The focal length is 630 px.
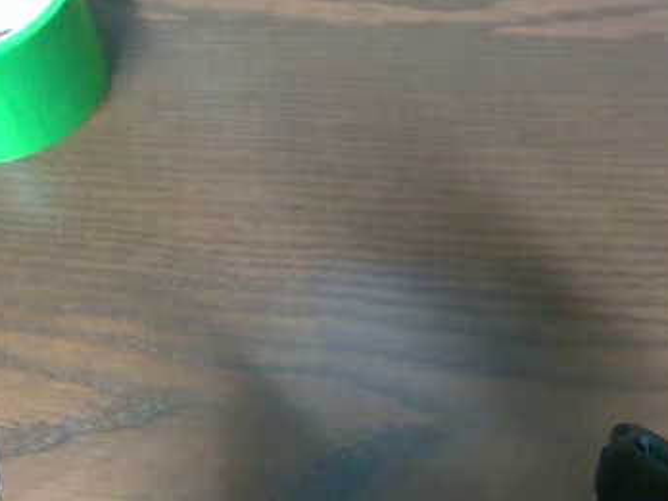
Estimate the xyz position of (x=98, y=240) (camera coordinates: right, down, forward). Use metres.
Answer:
(-0.085, -0.003, 0.220)

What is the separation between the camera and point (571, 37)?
0.932 ft

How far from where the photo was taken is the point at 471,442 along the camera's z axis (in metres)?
0.190

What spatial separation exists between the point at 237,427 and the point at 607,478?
118 mm

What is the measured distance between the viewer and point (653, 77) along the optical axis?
0.895 feet

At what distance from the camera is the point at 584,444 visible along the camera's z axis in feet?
0.627

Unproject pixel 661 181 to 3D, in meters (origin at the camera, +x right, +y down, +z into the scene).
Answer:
(0.123, -0.026, 0.244)

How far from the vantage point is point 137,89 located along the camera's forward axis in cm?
25.9

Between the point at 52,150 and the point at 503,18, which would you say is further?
the point at 503,18

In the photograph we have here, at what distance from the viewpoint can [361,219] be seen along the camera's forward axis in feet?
0.752

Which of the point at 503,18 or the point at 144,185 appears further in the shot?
the point at 503,18

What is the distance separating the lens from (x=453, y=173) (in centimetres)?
24.2

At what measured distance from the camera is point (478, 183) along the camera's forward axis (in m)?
0.240

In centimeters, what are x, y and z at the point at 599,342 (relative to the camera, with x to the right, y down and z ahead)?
(8.6, 3.0, 20.8)

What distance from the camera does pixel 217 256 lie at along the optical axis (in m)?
0.219

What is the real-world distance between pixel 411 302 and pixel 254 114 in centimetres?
10.3

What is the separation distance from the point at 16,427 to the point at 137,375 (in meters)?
0.039

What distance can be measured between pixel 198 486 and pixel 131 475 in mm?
21

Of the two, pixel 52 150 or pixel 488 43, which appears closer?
pixel 52 150

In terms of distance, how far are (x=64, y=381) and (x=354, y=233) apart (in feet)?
0.361

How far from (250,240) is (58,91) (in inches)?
3.71

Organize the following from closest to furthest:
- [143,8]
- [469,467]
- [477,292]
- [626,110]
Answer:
[469,467] < [477,292] < [626,110] < [143,8]

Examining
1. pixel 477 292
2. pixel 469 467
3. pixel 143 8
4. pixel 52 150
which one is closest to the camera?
pixel 469 467
